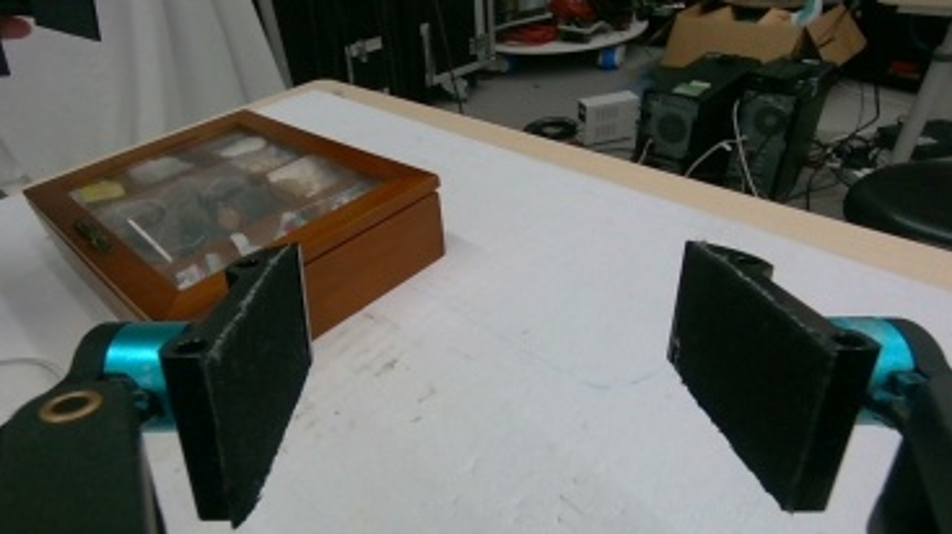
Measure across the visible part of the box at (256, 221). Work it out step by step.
Actual size ≈ 31.2 cm
Edge pixels: (28, 199), (442, 239)
Size in pixels = √((442 − 28)² + (239 − 199)²) = 416 px
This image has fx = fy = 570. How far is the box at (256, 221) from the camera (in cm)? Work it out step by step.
Distance from the camera = focal length × actual size ÷ size in pixels = 570 × 31.2 ÷ 416 = 42.8 cm
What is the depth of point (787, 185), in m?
1.70
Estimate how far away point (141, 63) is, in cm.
163.2
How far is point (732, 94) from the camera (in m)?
1.56
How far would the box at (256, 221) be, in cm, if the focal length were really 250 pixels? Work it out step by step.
Distance from the camera = focal length × actual size ÷ size in pixels = 250 × 31.2 ÷ 416 = 18.8 cm
